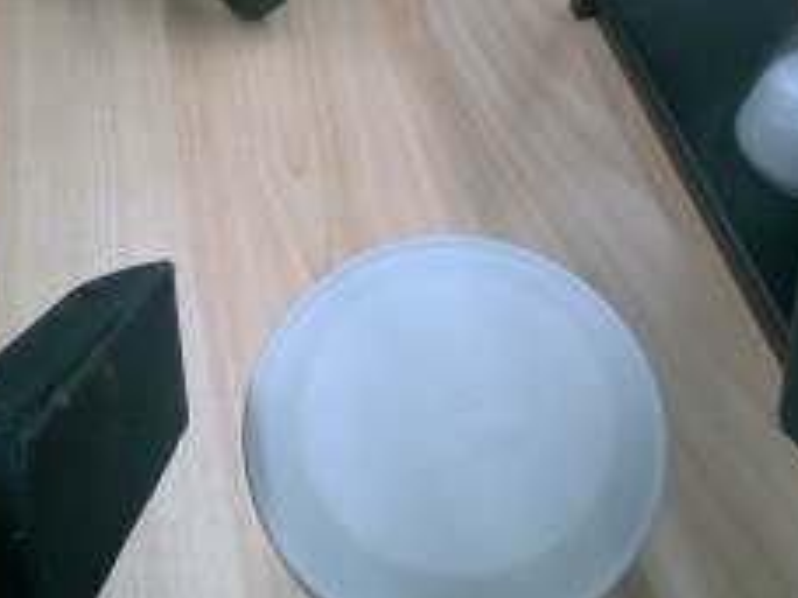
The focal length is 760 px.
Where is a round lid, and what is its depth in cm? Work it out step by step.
Location: (456, 417)
Opposite edges: (246, 445), (663, 445)
Apparent span = 663 - 246 = 417 px
Actual span: about 5.4 cm
Distance = focal length * actual span / apparent span = 760 * 5.4 / 417 = 9.8 cm
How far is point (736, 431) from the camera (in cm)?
24.0
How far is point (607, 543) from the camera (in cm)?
9.3
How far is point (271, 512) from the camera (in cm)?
9.6
